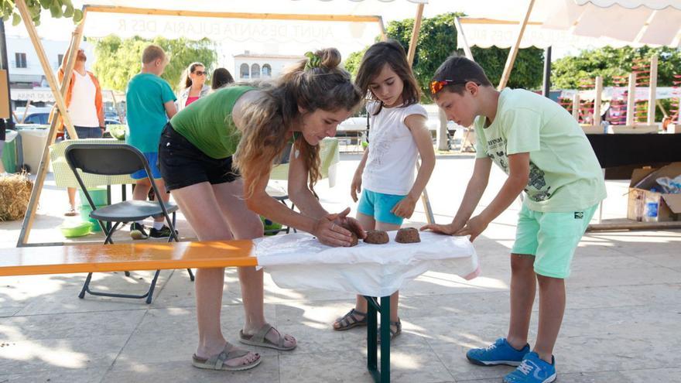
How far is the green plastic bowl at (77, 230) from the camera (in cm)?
521.1
